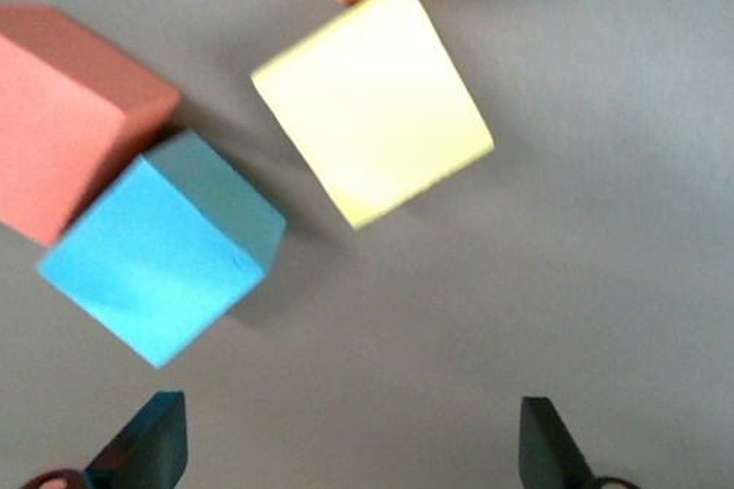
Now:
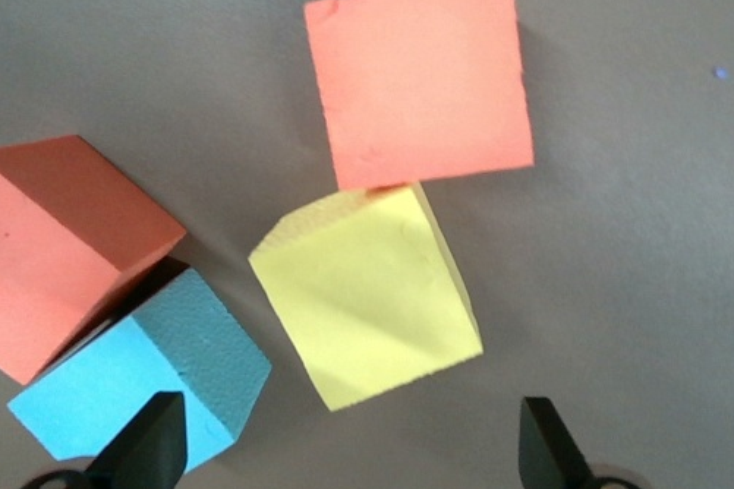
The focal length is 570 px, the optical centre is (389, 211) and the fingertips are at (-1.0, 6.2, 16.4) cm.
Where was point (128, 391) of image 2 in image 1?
[154, 239]
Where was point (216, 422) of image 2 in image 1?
[243, 255]
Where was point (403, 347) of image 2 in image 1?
[416, 151]
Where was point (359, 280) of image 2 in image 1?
[365, 84]
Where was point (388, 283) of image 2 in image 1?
[393, 86]
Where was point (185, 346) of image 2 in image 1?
[202, 192]
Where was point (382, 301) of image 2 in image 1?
[389, 106]
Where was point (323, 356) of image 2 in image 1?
[339, 171]
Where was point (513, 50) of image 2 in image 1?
out of view
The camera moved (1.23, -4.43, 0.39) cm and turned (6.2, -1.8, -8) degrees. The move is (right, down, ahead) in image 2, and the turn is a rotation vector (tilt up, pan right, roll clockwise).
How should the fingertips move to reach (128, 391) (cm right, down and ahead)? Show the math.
In image 1: (154, 239)
Lens distortion: small
Without the rotation = (154, 239) rotated by (-6.2, 1.8, 8) degrees = (167, 269)
Parallax in y = 269 − 391 = -122 px
Pixels from centre = 269 − 211 = 58 px
Depth = (focal length × move down − pixels from centre × move ahead) ÷ parallax = (570 × (-4.43) − 58 × 0.39) ÷ (-122) = (-2525.1 − 22.62) ÷ (-122) = -2547.72 ÷ (-122) = 20.9 cm
Right of the camera ≈ -9.7 cm
Down from the camera ≈ 6.7 cm
Offset = (right, down, depth) − fingertips = (-9.7, 6.7, 20.9) − (-1.0, 6.2, 16.4) = (-8.7, 0.5, 4.5) cm
Would closing now pinch that exact spot? no
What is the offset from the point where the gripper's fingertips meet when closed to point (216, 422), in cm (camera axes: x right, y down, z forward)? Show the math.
In image 1: (243, 255)
Lens distortion: small
Without the rotation = (243, 255) rotated by (-6.2, 1.8, 8) degrees = (251, 297)
Parallax in y = 297 − 422 = -125 px
Pixels from centre = 297 − 211 = 86 px
Depth = (focal length × move down − pixels from centre × move ahead) ÷ parallax = (570 × (-4.43) − 86 × 0.39) ÷ (-125) = (-2525.1 − 33.54) ÷ (-125) = -2558.64 ÷ (-125) = 20.5 cm
Right of the camera = (x − centre x) × depth ÷ focal length = (216 − 389) × 20.5 ÷ 570 = -6.2 cm
Down from the camera = (y − centre y) × depth ÷ focal length = (422 − 211) × 20.5 ÷ 570 = 7.6 cm
Offset = (right, down, depth) − fingertips = (-6.2, 7.6, 20.5) − (-1.0, 6.2, 16.4) = (-5.2, 1.4, 4.1) cm
Would closing now pinch that exact spot? no
